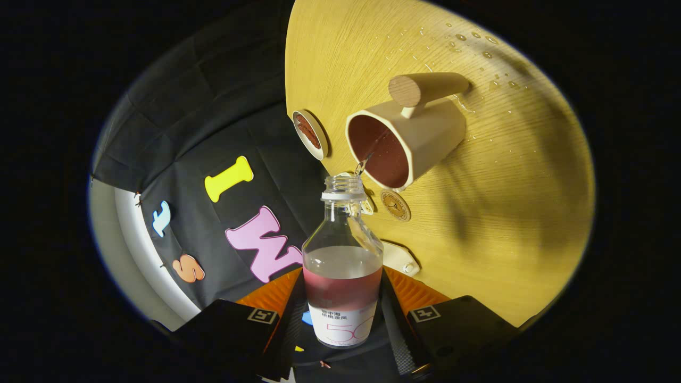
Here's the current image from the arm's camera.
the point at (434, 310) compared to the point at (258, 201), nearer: the point at (434, 310)
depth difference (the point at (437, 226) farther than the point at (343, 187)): 17.1 centimeters
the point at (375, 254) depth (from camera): 11.3 centimeters
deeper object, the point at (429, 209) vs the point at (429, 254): the point at (429, 254)
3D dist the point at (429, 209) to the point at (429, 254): 16.0 centimeters
